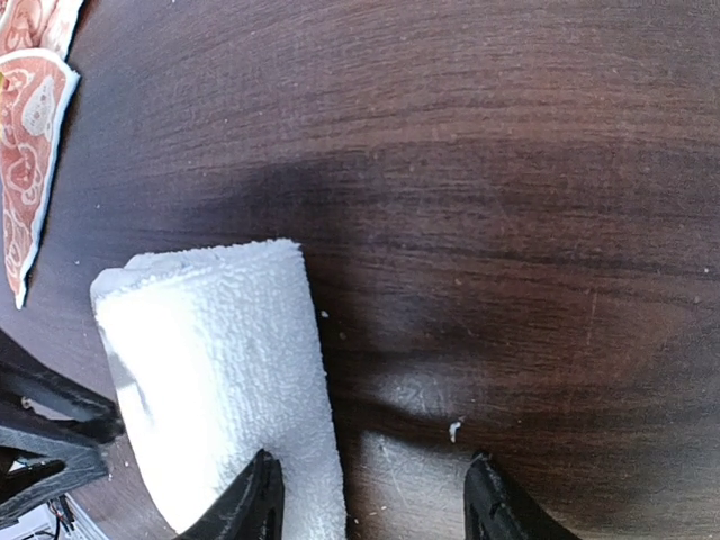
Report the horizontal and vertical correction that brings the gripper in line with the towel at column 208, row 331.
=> 3.6cm to the left, then 4.3cm up
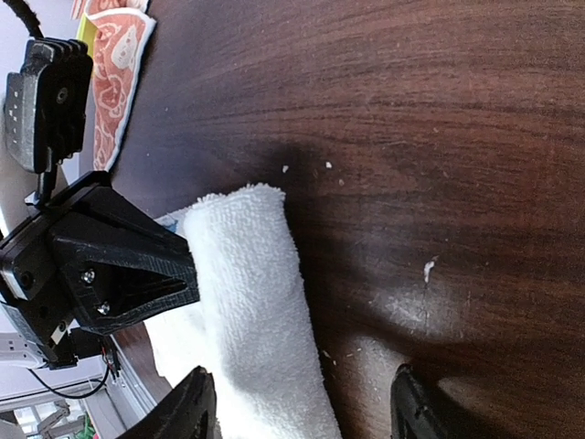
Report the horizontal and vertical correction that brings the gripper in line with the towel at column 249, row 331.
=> 1.7cm to the left, then 1.4cm up
